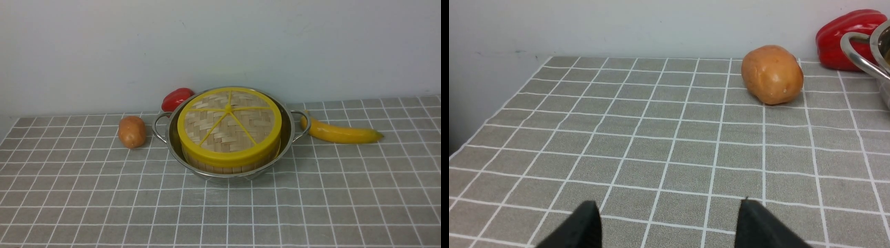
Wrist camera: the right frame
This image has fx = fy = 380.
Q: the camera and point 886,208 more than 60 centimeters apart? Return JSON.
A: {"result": false}
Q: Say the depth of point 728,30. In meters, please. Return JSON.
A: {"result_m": 0.560}
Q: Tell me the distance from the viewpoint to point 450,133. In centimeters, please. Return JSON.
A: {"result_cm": 77.3}
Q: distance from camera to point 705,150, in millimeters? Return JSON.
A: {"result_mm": 392}
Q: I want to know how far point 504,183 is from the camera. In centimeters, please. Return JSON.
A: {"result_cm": 36.7}
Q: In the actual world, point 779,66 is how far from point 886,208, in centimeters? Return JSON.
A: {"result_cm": 18.3}
